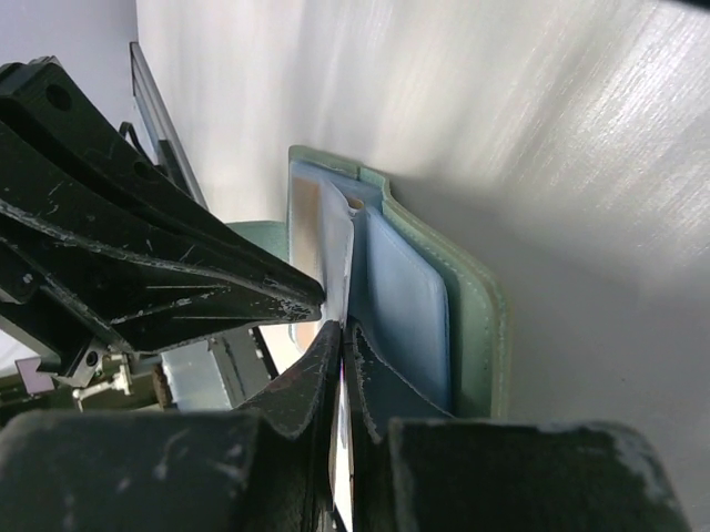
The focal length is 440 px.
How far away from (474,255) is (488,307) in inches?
0.72

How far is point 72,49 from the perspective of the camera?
554 mm

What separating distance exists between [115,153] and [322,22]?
8.9cm

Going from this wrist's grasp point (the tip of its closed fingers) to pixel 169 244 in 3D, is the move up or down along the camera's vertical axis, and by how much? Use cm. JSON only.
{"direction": "up", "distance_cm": 2.9}

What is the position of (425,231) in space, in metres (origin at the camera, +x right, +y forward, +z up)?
(0.020, 0.124, 0.011)

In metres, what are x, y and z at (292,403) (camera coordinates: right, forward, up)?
(-0.011, 0.079, -0.025)

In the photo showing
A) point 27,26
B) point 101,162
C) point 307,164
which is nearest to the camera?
point 101,162

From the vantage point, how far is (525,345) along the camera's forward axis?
10.8 centimetres

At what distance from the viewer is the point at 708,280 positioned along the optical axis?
72 millimetres

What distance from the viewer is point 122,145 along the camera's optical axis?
148 millimetres

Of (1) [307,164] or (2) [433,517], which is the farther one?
(1) [307,164]

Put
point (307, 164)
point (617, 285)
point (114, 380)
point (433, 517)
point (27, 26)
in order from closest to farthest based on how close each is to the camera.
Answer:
1. point (433, 517)
2. point (617, 285)
3. point (307, 164)
4. point (27, 26)
5. point (114, 380)

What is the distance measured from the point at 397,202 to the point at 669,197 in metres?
0.08

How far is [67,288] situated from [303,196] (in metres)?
0.09

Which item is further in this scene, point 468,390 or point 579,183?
point 468,390

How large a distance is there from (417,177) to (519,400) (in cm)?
6.9

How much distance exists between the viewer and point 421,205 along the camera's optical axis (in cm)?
13.3

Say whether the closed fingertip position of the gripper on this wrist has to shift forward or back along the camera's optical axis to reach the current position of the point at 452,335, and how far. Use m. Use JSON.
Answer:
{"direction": "back", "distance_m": 0.035}

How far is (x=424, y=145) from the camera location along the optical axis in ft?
0.42

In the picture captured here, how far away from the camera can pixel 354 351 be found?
0.362 feet

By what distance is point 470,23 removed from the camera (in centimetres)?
10.5

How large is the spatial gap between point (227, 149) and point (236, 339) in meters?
0.15

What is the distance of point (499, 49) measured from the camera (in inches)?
3.91

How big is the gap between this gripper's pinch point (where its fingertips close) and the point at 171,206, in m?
0.07

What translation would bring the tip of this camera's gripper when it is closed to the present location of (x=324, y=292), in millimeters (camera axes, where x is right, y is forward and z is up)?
(-8, 26, 11)

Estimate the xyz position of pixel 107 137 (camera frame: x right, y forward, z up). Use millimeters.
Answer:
(-83, 144, 44)

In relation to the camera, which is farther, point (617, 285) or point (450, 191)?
point (450, 191)
